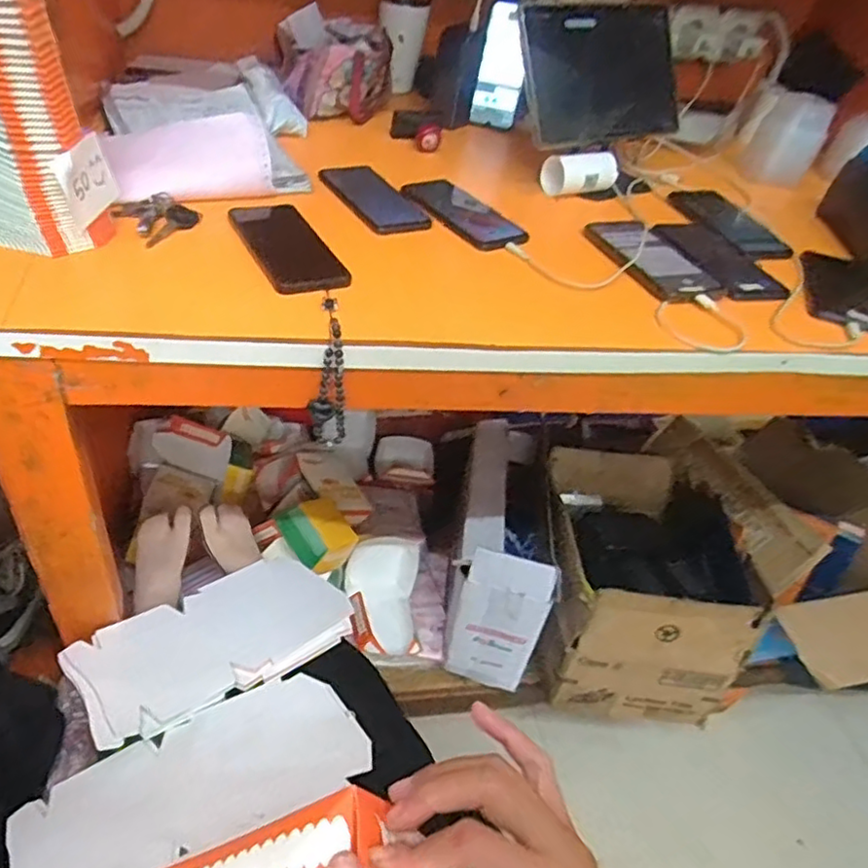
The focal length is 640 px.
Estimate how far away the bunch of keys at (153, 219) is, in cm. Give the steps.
Edge pixels: (110, 212), (200, 219)
True size parallel to the image plane ≈ 9.3 cm
Size in the image = √((200 − 110)² + (219 − 212)²) = 90 px
Depth = focal length × true size ÷ size in the image = 640 × 9.3 ÷ 90 = 66.1 cm
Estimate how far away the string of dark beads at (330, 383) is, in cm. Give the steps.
Edge pixels: (327, 294), (327, 446)
True size parallel to the image plane ≈ 13.9 cm
Size in the image = 446 − 294 = 152 px
Depth = focal length × true size ÷ size in the image = 640 × 13.9 ÷ 152 = 58.5 cm
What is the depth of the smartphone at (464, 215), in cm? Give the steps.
Edge pixels: (401, 187), (527, 239)
True size parallel to the image plane ≈ 16.4 cm
Size in the image = √((527 − 401)² + (239 − 187)²) = 136 px
Depth = focal length × true size ÷ size in the image = 640 × 16.4 ÷ 136 = 77.2 cm
